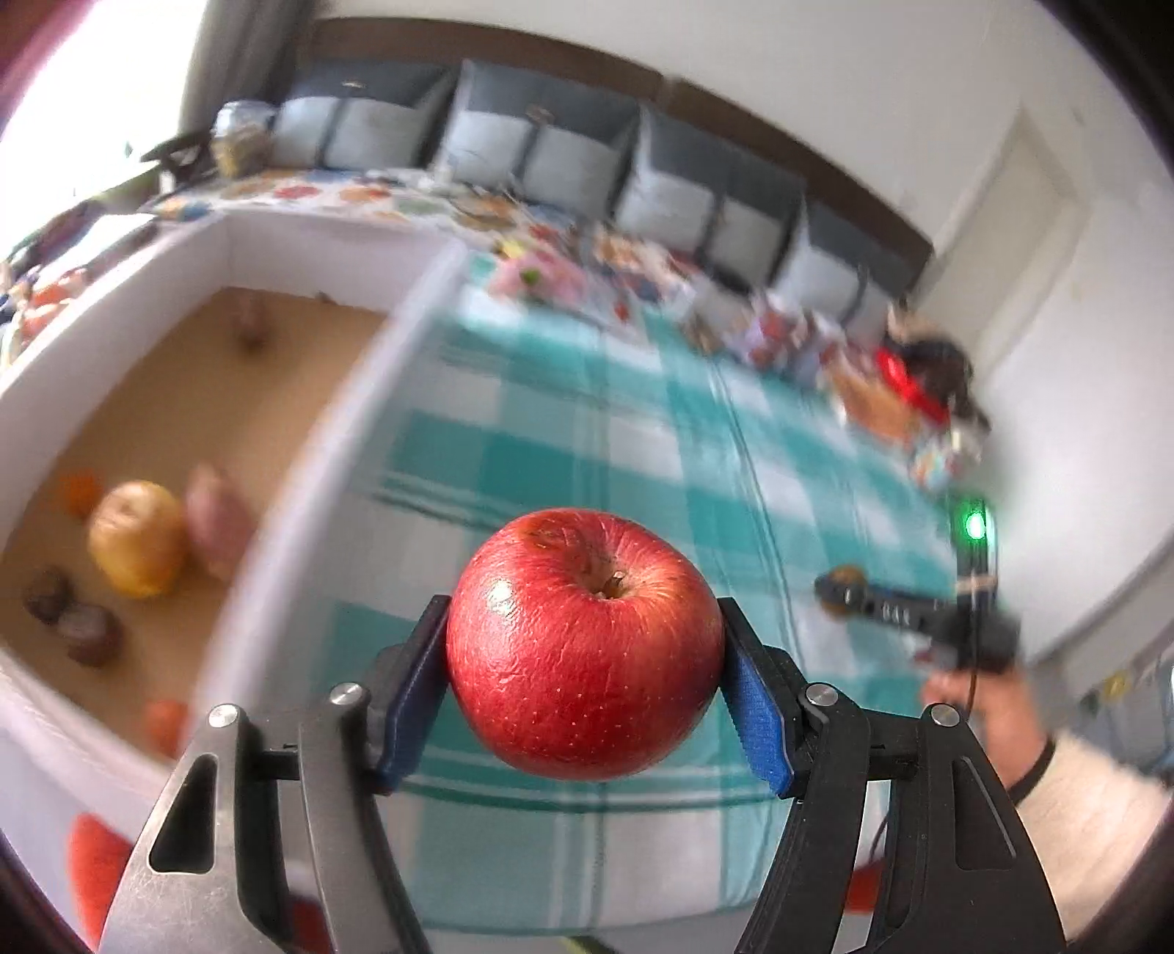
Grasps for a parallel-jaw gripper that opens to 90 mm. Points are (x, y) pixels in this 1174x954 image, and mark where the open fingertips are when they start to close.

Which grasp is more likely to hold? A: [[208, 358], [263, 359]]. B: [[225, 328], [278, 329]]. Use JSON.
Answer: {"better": "B", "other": "misses"}

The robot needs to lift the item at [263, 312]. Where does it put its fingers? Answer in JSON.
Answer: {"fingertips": [[227, 330], [275, 330]]}

